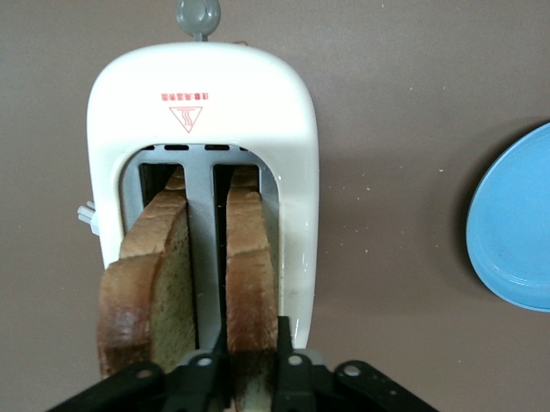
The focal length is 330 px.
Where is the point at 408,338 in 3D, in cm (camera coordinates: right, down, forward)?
(15.3, 15.1, 38.6)

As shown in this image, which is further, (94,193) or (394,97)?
(394,97)

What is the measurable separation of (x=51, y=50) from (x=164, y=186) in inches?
9.09

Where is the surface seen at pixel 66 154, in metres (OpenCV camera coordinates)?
(-0.220, -0.058, 0.344)

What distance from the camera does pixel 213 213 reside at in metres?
0.19

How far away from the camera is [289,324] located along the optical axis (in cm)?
15.1

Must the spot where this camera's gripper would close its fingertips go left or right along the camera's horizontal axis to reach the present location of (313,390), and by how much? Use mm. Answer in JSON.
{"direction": "right", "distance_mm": 21}

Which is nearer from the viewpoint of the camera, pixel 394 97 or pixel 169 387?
pixel 169 387

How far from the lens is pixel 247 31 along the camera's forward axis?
301mm

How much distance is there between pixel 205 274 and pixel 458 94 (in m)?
0.28

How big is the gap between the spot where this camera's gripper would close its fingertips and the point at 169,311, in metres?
0.04

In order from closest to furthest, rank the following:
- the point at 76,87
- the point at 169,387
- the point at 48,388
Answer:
the point at 169,387, the point at 76,87, the point at 48,388

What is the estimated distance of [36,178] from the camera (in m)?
0.35

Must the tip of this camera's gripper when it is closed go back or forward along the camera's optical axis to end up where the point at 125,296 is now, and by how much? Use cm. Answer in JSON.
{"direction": "back", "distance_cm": 3.5}

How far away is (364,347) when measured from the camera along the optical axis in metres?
0.39

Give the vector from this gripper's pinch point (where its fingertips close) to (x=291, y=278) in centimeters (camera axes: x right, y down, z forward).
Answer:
(1.8, -2.2, 2.9)

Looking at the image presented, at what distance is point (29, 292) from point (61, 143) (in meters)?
0.19

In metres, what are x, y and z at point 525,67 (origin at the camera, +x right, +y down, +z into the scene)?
(0.222, -0.127, 0.296)

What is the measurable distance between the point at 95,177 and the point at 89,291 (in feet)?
0.88

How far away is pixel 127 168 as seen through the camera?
18.1 cm

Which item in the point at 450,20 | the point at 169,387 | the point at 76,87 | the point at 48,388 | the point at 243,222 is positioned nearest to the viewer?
the point at 169,387

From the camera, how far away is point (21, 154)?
0.35 metres

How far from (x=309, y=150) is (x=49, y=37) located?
299 mm

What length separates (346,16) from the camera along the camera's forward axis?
29.2 centimetres

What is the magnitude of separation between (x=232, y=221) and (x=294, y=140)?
53 mm

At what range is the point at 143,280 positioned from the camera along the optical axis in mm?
134

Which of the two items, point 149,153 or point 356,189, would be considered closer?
point 149,153
